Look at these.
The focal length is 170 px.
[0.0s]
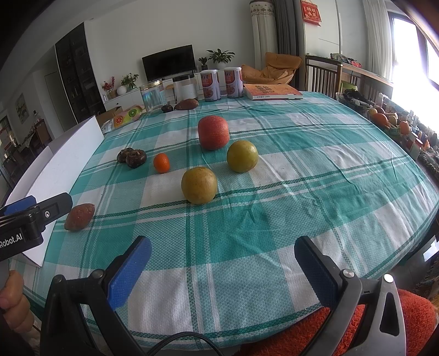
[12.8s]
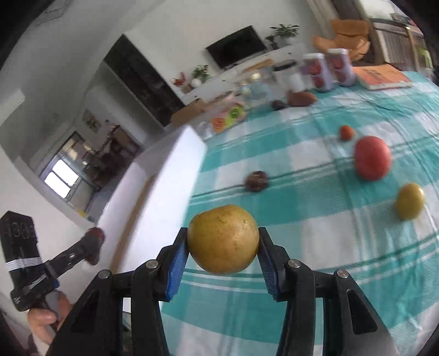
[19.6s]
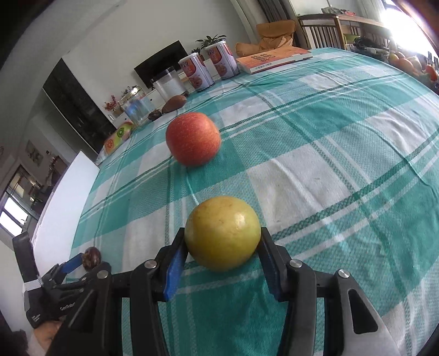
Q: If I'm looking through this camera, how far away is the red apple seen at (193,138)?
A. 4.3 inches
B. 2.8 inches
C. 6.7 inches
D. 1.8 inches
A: C.
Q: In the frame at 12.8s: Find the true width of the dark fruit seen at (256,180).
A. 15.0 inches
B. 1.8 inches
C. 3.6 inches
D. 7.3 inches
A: B.
